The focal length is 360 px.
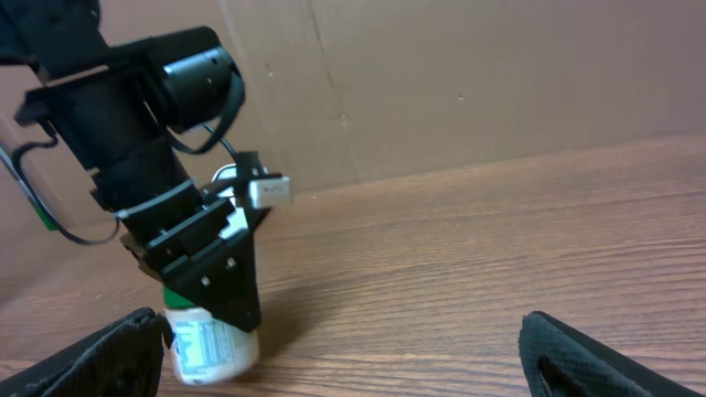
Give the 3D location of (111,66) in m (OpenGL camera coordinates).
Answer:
(-0.151, 0.083, -0.225)

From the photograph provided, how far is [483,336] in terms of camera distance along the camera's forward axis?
0.301 m

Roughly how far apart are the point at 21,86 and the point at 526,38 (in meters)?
0.974

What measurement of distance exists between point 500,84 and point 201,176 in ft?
1.934

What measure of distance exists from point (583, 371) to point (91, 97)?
0.273 meters

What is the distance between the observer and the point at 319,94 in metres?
0.605

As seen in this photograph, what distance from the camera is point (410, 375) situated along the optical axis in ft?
0.937

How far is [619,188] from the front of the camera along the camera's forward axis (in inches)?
17.30

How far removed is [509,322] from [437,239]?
0.148 metres

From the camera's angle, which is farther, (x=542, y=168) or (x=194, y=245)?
(x=542, y=168)

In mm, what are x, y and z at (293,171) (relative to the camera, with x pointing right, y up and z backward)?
(-107, 49, -687)

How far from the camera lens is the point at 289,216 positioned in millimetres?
610

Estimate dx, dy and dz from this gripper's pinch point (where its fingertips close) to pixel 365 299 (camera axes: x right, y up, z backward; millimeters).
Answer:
(17, -73, -284)

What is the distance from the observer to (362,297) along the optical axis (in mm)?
384

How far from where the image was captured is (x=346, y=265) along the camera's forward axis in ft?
1.452

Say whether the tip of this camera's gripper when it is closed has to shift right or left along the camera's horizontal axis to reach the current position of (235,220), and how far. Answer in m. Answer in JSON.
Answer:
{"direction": "left", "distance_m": 0.087}

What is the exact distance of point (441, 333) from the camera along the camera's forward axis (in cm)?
31.4

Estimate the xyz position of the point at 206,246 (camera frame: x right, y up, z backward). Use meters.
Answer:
(-0.099, -0.034, -0.248)

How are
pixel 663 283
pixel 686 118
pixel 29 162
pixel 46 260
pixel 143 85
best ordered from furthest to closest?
1. pixel 29 162
2. pixel 46 260
3. pixel 686 118
4. pixel 663 283
5. pixel 143 85

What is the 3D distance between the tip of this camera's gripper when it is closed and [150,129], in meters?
0.221

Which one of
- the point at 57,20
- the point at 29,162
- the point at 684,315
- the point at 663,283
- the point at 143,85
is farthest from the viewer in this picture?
the point at 29,162

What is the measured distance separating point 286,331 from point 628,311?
0.304 meters

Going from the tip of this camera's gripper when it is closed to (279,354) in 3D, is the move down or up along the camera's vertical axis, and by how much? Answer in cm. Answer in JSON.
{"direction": "down", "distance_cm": 11.6}

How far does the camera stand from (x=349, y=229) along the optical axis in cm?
51.9

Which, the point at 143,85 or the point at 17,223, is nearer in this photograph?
the point at 143,85

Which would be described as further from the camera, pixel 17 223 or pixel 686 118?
pixel 17 223

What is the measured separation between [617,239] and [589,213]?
0.056 m
